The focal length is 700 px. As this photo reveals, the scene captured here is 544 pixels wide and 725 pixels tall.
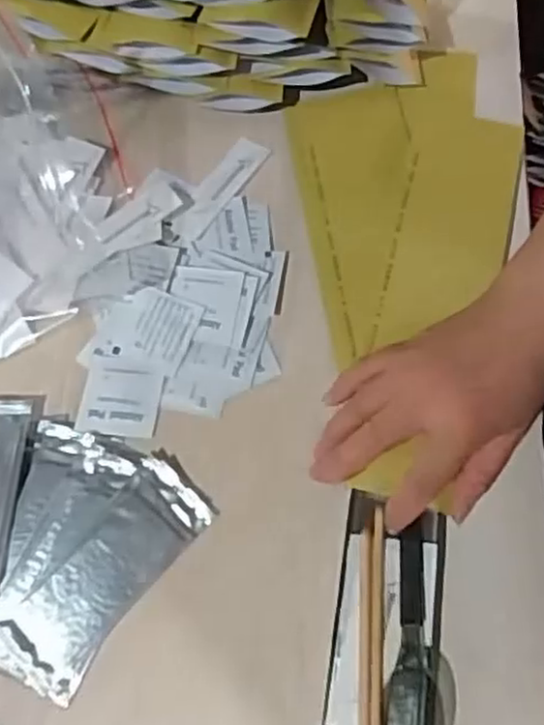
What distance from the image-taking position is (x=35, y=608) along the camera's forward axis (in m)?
0.431

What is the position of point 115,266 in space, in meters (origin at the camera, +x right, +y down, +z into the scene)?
(-0.104, -0.070, 0.491)

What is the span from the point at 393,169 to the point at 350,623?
295 millimetres

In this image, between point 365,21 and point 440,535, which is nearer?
point 440,535

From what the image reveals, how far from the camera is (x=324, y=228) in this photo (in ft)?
1.586

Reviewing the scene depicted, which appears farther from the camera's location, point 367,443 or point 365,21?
point 365,21

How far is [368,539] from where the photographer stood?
0.417 m

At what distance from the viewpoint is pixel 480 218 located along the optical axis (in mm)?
448

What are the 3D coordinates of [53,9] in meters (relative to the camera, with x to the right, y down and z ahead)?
(-0.156, -0.256, 0.489)

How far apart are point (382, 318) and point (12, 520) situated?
252mm

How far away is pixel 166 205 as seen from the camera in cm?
49.1

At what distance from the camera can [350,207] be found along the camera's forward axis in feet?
1.590

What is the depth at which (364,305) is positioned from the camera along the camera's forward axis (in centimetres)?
46.0

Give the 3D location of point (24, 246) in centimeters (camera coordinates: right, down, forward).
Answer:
(-16.7, -8.4, 49.9)

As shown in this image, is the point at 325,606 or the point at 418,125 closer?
the point at 325,606

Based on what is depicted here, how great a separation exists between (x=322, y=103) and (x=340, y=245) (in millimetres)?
127

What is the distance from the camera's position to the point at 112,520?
440mm

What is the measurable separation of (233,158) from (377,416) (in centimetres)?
23.0

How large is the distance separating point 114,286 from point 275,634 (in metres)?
0.240

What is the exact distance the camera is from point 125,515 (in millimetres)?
440
